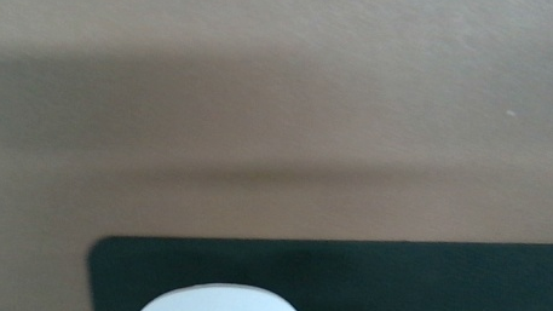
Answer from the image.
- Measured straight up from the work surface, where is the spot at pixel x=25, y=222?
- about 0.0 centimetres
